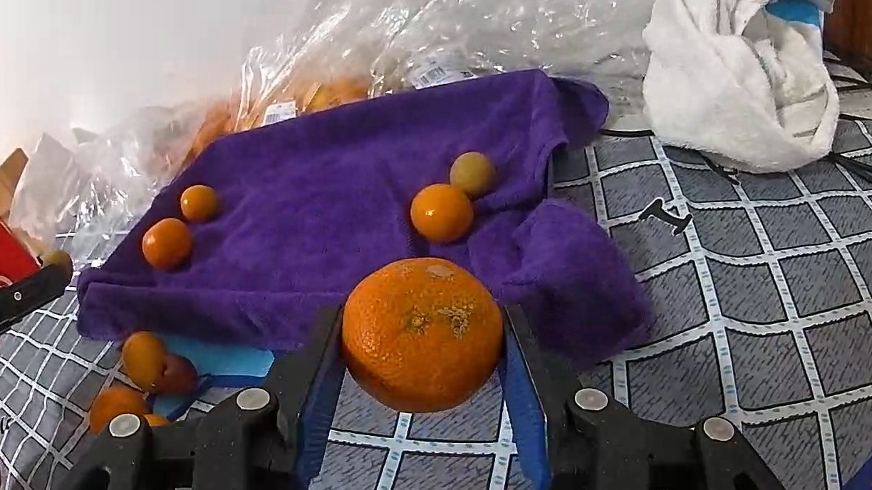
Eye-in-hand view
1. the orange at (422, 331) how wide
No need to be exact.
0.04 m
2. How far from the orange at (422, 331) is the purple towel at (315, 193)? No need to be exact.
0.24 m
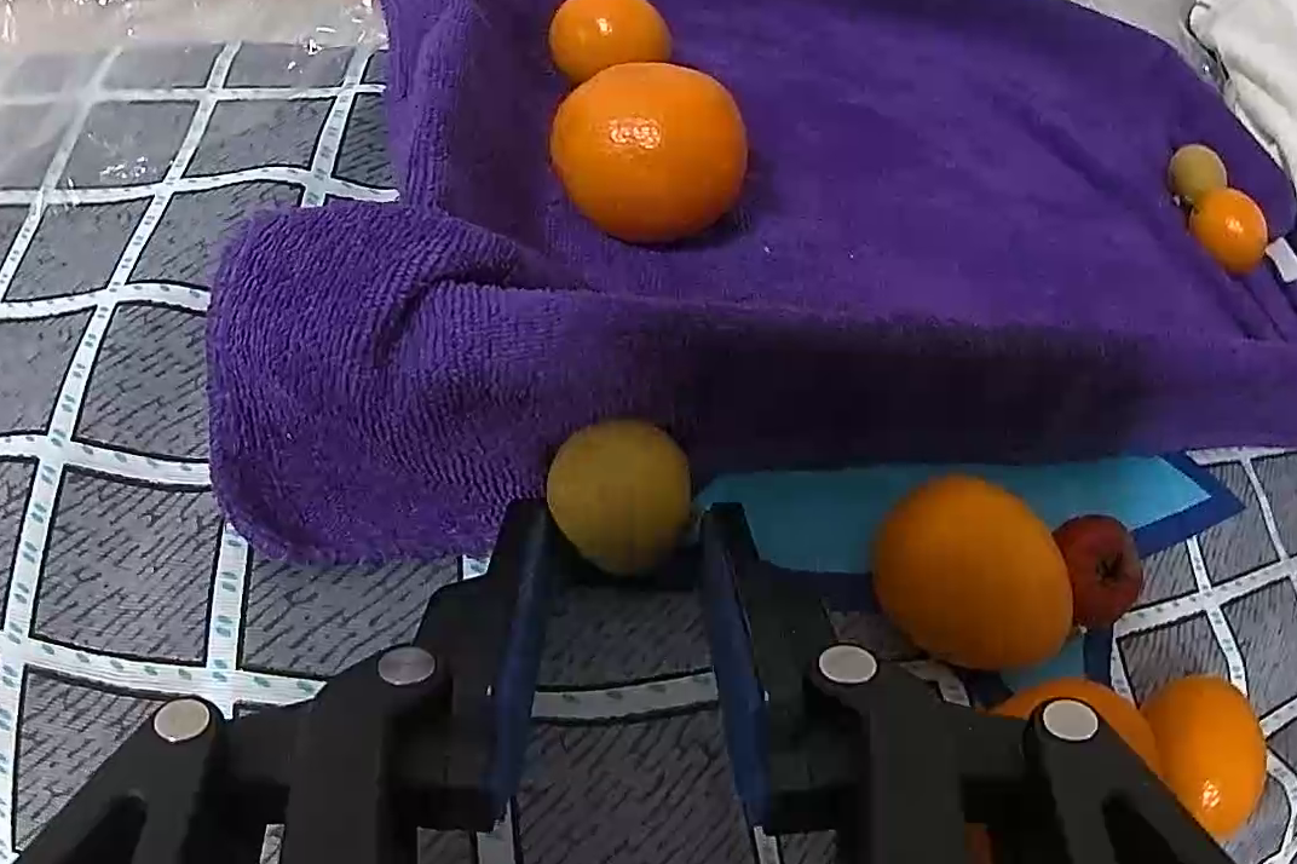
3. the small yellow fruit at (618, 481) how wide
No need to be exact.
0.02 m
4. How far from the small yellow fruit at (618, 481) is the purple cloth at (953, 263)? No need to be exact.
0.12 m
